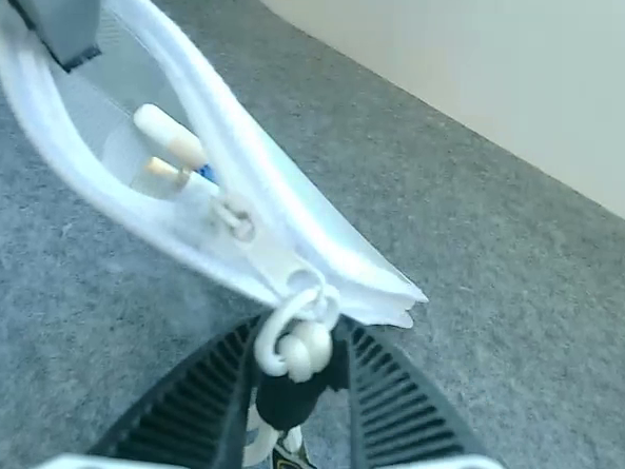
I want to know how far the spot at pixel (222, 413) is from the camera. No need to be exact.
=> 4 in
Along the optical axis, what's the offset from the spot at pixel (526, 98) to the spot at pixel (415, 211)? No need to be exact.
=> -3 in
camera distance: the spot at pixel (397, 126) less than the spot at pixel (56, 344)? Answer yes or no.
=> no
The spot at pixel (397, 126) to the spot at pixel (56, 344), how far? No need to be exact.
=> 14 in
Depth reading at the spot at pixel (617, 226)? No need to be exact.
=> 16 in
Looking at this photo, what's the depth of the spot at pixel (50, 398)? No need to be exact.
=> 8 in
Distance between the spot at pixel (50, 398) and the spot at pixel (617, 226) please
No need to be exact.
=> 17 in
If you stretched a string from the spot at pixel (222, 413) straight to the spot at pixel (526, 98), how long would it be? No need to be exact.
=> 17 in
